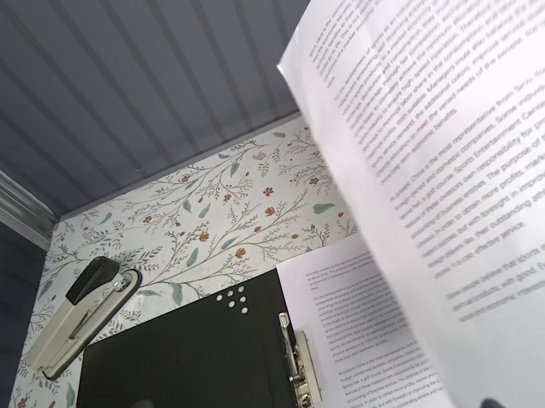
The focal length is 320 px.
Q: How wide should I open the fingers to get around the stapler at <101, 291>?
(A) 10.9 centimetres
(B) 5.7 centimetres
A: (B)
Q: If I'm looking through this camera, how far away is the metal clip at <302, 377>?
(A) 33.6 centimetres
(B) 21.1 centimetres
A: (A)
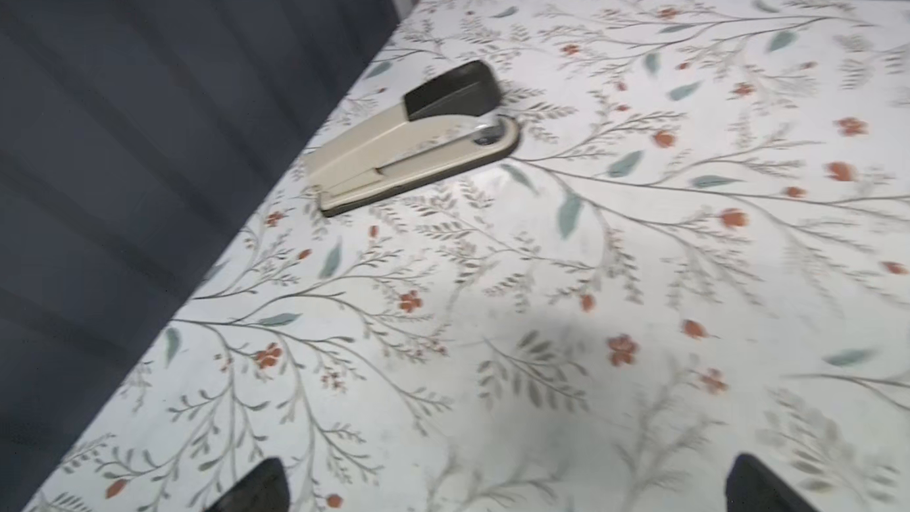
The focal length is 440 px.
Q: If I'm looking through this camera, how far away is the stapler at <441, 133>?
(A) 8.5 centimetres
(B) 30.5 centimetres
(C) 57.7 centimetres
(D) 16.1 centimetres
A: (B)
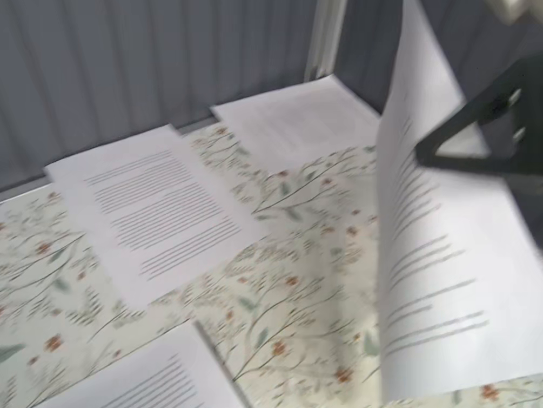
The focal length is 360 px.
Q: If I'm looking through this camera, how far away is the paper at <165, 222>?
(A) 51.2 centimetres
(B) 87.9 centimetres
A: (A)
